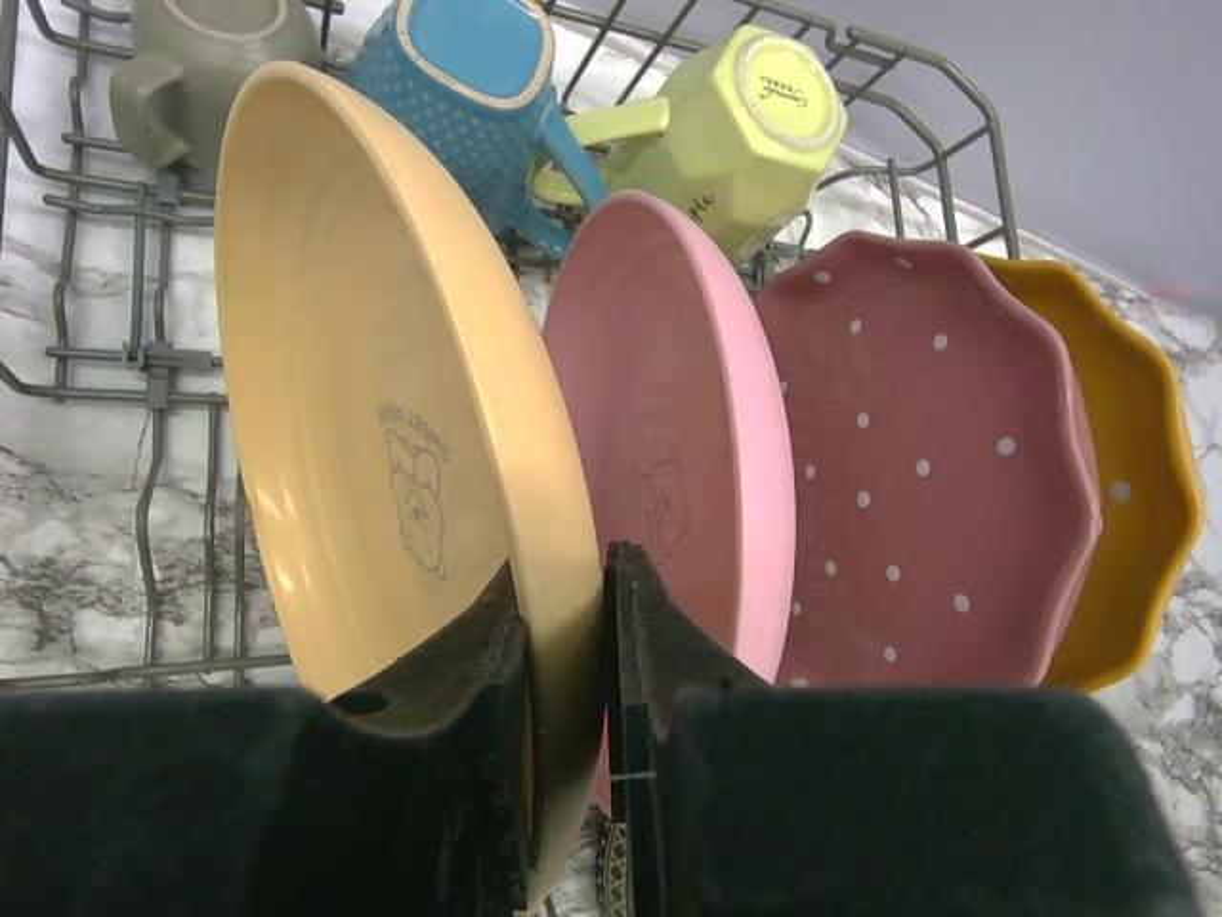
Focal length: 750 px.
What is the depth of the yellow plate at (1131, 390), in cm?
25.4
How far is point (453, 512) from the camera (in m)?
0.180
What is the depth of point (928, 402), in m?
0.270
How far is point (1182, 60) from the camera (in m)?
0.386
